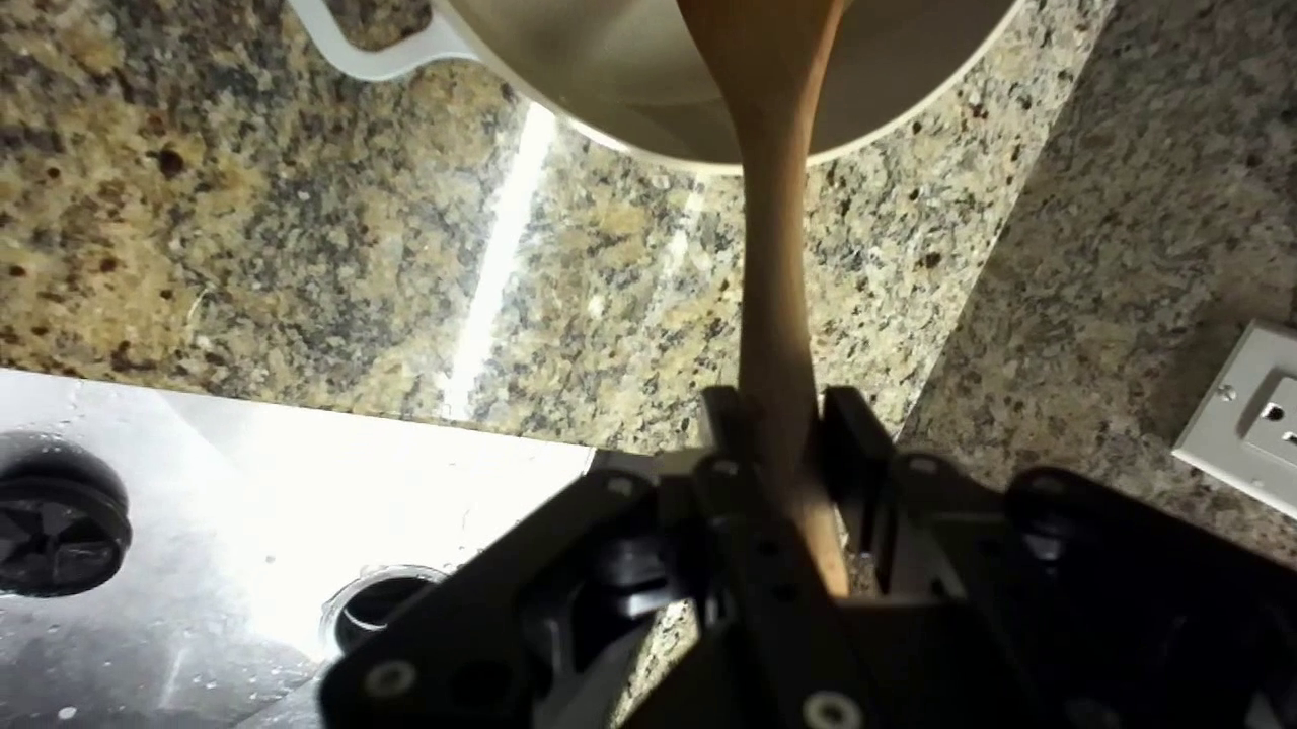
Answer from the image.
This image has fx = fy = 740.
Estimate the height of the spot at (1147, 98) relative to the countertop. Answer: around 46mm
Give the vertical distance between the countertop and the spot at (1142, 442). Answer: around 133mm
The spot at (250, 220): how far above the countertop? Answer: around 0mm
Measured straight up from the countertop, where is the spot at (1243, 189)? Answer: around 113mm
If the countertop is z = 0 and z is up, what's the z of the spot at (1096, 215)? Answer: around 52mm
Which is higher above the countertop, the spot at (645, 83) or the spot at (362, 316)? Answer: the spot at (645, 83)
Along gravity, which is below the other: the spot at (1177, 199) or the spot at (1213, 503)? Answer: the spot at (1177, 199)
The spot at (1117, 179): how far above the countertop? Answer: around 53mm
